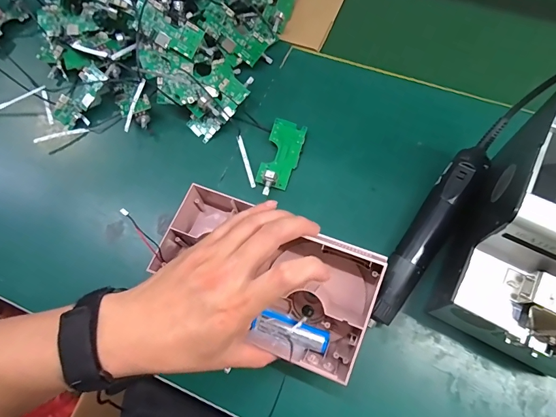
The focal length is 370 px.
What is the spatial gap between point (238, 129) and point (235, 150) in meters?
0.027

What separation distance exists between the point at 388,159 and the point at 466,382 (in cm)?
24.5

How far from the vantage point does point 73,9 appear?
509 mm

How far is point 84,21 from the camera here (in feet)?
1.631

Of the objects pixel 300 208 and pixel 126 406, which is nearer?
pixel 300 208

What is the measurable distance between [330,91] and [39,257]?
0.464 metres

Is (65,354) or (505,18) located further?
(505,18)

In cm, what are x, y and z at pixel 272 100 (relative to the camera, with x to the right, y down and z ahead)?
(-0.6, -14.0, 47.6)

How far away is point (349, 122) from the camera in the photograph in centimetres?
46.6

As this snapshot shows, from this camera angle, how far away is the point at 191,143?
46.6 centimetres

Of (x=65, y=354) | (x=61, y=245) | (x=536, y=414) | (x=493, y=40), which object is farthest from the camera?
(x=61, y=245)

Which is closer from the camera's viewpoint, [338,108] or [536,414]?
[536,414]

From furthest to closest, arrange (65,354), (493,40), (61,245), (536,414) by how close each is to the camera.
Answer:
(61,245), (493,40), (536,414), (65,354)

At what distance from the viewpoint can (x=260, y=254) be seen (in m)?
0.267

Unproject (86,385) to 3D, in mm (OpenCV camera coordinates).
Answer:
(-124, 115, 242)

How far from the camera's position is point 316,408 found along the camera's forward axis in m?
0.344

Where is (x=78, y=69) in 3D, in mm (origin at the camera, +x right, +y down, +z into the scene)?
(-262, -182, 489)

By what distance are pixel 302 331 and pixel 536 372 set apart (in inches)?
9.17

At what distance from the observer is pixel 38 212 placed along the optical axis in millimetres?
504

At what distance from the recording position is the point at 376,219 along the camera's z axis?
15.97 inches

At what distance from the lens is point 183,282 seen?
25.9 cm

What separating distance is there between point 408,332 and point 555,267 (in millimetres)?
140

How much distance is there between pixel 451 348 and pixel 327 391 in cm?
12.9
